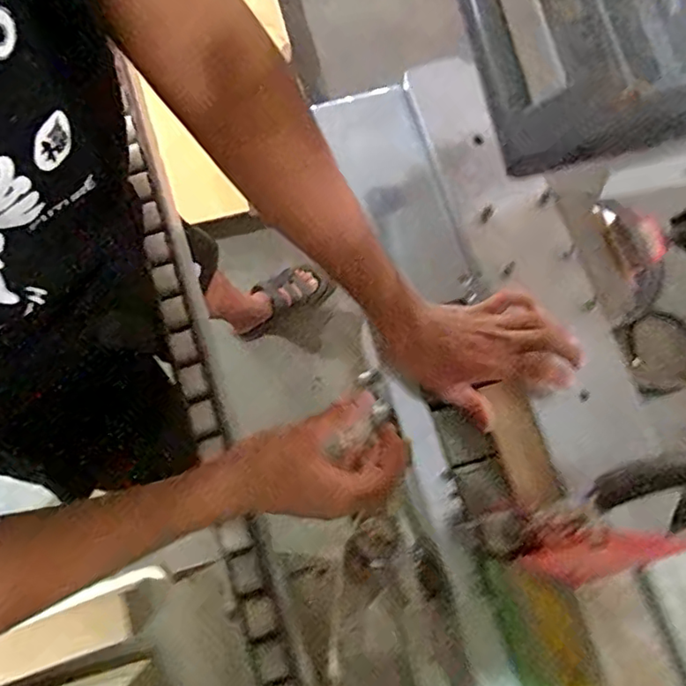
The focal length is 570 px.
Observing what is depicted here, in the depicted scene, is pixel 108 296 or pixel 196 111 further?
pixel 108 296

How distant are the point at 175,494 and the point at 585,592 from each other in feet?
1.03

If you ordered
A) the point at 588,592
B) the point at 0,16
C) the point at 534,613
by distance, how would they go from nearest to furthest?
the point at 0,16
the point at 588,592
the point at 534,613

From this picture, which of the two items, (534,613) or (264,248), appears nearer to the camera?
(534,613)

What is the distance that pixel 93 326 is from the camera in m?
0.54

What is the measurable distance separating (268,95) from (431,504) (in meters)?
0.42

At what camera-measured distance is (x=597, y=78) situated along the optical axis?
36.1 cm

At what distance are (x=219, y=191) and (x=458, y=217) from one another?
3.252 feet

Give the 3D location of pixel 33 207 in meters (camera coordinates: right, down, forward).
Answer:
(-0.190, -0.083, 0.350)

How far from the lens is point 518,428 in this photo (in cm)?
58.0

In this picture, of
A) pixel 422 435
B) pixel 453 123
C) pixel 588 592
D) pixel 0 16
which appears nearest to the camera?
pixel 0 16

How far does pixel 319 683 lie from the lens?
0.73 m

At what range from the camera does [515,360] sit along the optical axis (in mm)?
541

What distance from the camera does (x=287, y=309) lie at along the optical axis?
1596 mm

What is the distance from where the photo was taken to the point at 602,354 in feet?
2.00

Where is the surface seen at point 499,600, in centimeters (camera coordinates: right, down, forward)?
(14.8, 24.4, 53.9)

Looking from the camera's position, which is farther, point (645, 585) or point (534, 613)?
point (534, 613)

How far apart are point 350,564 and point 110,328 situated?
0.44m

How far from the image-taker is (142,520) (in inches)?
18.15

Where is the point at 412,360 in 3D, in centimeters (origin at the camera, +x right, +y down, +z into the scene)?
(6.8, 1.7, 55.8)

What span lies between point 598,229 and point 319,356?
3.277 feet

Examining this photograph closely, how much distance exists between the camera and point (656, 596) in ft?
1.09

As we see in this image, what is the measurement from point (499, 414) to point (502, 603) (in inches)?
7.00
